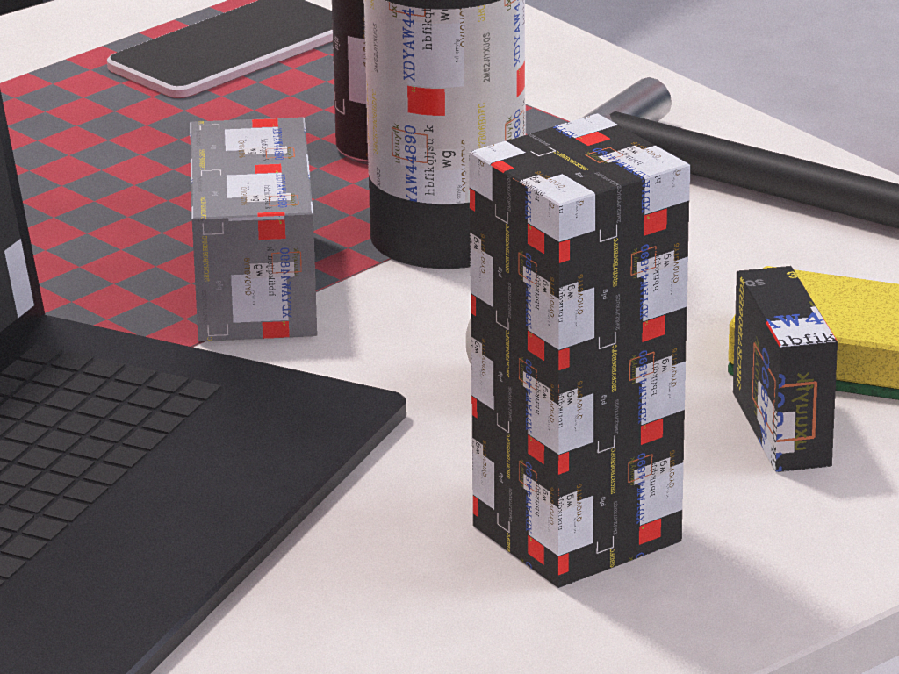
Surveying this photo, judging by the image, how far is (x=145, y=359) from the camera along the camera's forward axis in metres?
1.819

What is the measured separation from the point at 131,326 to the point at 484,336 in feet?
1.020

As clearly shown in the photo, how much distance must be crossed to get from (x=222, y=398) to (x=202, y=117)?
381mm

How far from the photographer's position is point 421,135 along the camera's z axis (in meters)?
1.900

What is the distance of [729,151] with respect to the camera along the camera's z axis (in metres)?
2.012

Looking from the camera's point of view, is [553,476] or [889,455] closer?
[553,476]

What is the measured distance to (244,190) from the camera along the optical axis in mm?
1857

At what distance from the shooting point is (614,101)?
2.070m

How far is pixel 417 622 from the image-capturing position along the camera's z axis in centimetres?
161.4

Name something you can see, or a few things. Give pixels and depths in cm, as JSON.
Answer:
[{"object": "hammer", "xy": [751, 161], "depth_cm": 200.4}]

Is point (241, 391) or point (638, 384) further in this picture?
point (241, 391)

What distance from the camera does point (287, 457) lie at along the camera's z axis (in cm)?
172.6

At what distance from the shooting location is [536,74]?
85.71 inches

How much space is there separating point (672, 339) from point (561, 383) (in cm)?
6.4

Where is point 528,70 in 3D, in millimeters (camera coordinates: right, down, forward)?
(50, -167, 2182)

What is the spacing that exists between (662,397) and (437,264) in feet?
1.084

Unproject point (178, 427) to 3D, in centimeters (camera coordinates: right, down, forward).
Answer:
(-13.6, 4.6, 175.4)

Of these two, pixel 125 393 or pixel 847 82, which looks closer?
pixel 125 393
